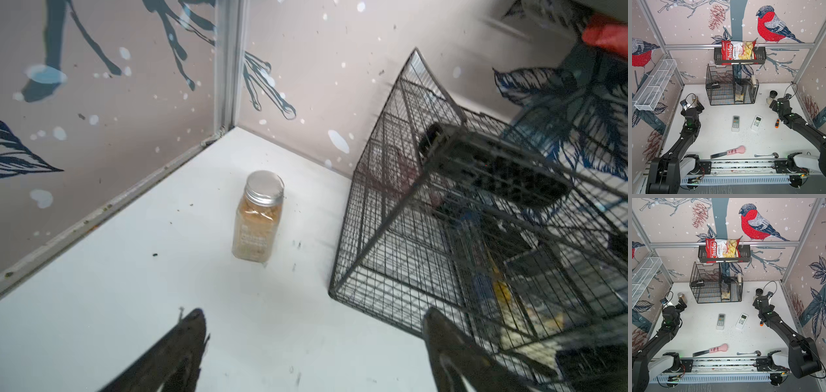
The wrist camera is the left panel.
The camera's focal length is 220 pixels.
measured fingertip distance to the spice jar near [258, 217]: 16.6 cm
